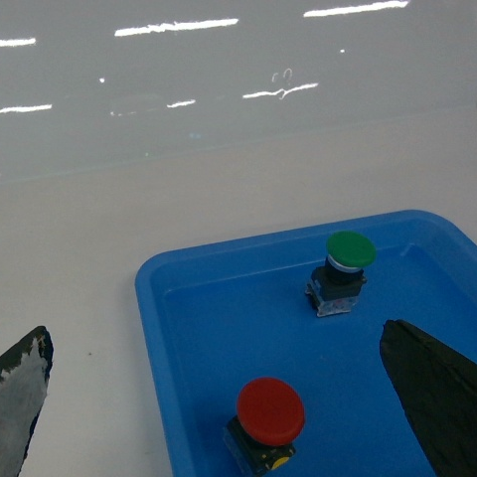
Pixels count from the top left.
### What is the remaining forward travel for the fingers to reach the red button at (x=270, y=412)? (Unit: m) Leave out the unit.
0.073

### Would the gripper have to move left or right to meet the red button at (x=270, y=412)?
right

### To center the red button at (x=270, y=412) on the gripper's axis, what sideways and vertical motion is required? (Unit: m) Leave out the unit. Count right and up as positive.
0.038, -0.121

